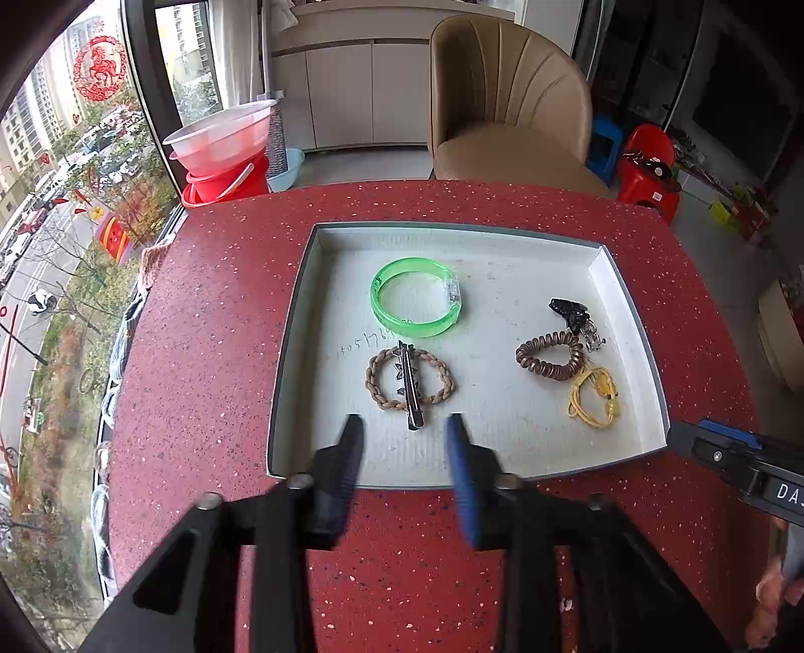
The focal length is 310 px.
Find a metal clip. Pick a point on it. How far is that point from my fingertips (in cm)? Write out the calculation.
Where the fingertips would meet: pixel (405, 423), depth ≈ 13.1 cm
Metal clip: pixel (406, 368), depth ≈ 21.4 cm
Forward = object depth - fingertip depth = 21.4 - 13.1 = 8.3 cm
Right of the fingertips ≈ 0.1 cm
Down from the fingertips ≈ -1.7 cm
Distance = √(forward² + right² + down²) = √(8.3² + 0.1² + (-1.7)²) = 8.5 cm
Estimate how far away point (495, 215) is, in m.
0.33
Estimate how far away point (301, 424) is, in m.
0.20
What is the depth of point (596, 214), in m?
0.36
